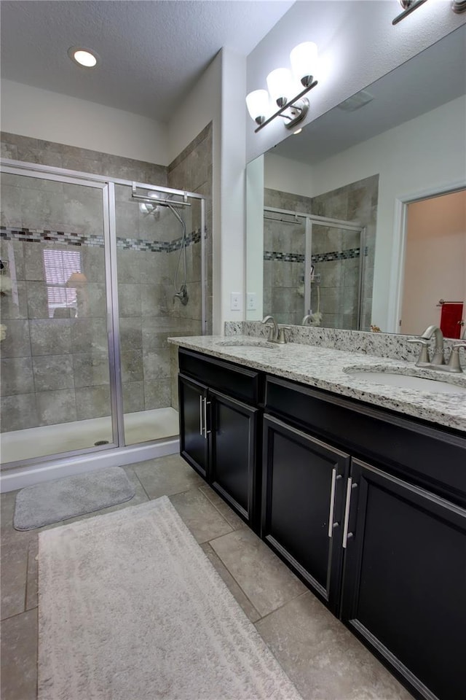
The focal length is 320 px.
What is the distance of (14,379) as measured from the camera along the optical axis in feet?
8.36

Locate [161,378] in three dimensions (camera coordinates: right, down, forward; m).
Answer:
(-0.67, 0.27, 3.06)

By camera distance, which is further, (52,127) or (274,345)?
(52,127)

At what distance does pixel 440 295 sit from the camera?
1.28 m

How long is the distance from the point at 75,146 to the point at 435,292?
2.86m

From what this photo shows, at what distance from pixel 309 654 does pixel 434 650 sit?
1.40 ft

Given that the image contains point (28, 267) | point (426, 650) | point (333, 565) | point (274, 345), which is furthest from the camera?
point (28, 267)

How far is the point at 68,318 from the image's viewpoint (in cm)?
268

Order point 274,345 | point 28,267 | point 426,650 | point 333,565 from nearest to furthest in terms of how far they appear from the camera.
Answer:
1. point 426,650
2. point 333,565
3. point 274,345
4. point 28,267

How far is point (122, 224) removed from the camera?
2.62 metres

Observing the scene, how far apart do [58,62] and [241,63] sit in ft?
4.03

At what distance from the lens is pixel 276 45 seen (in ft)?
6.36

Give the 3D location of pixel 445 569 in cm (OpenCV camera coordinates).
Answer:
(49, 51, 75)

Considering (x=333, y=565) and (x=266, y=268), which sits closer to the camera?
(x=333, y=565)

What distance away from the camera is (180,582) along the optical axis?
4.29 feet

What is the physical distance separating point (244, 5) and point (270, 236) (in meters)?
1.21

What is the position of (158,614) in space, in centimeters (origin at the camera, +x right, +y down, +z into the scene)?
(-27, 95, 117)

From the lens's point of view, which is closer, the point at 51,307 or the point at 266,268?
the point at 266,268

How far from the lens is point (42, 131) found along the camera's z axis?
8.28ft

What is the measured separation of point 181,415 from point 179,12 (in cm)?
233

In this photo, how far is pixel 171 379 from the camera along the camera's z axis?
3.09m

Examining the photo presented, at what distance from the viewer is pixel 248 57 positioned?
7.10 feet

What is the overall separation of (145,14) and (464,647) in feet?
9.69
